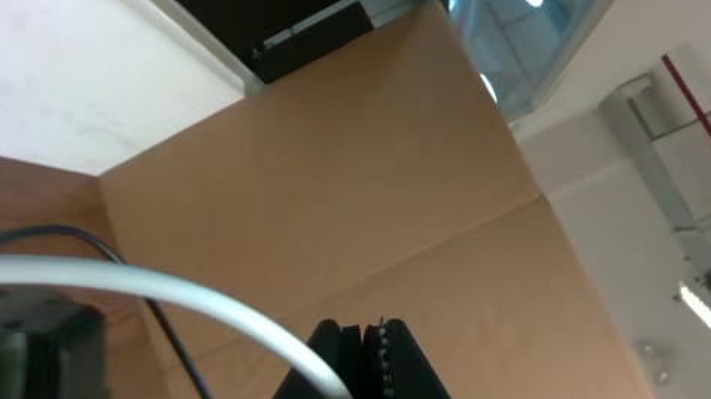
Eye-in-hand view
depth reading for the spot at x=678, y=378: 313.9 cm
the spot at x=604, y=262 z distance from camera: 327.6 cm
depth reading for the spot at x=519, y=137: 331.3 cm
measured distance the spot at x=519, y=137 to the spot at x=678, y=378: 186.9 cm
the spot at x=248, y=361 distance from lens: 90.0 cm
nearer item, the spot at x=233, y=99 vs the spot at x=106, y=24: the spot at x=106, y=24
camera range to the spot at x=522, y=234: 81.9 cm
